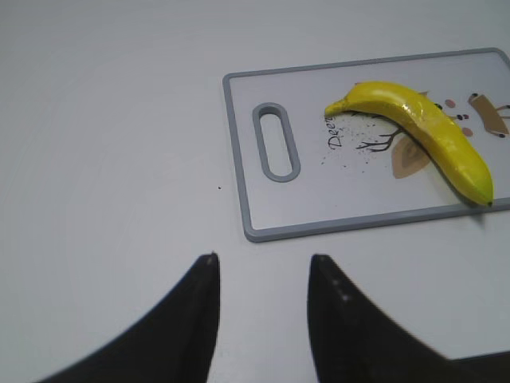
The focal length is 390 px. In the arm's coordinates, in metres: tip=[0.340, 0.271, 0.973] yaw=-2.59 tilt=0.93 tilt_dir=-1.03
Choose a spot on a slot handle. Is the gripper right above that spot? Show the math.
Slot handle: pixel (274, 140)
Spot straight below the gripper: (255, 376)
Gap right in the image ≈ 0.019 m
Gap up in the image ≈ 0.230 m
Image right, in the arm's axes = (cos(yaw), sin(yaw)) = (cos(-2.59), sin(-2.59)) = (-0.852, -0.524)
Image up, in the arm's axes = (-sin(yaw), cos(yaw)) = (0.524, -0.852)
Move = gap right · image right + gap up · image up = 0.019 · (-0.852, -0.524) + 0.230 · (0.524, -0.852) = (0.104, -0.206) m
New position = tip + move = (0.340, 0.271) + (0.104, -0.206) = (0.444, 0.065) m
Distance to move = √(0.104² + (-0.206)²) = 0.231 m
Lined up (within 0.02 m)? 0.231 ≥ 0.02, so no
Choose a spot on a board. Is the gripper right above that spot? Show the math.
Board: pixel (319, 199)
Spot straight below the gripper: (255, 376)
Gap right in the image ≈ 0.062 m
Gap up in the image ≈ 0.153 m
Image right, in the arm's axes = (cos(yaw), sin(yaw)) = (cos(-2.59), sin(-2.59)) = (-0.852, -0.524)
Image up, in the arm's axes = (-sin(yaw), cos(yaw)) = (0.524, -0.852)
Move = gap right · image right + gap up · image up = 0.062 · (-0.852, -0.524) + 0.153 · (0.524, -0.852) = (0.027, -0.163) m
New position = tip + move = (0.340, 0.271) + (0.027, -0.163) = (0.367, 0.108) m
Distance to move = √(0.027² + (-0.163)²) = 0.165 m
Lined up (within 0.02 m)? 0.165 ≥ 0.02, so no
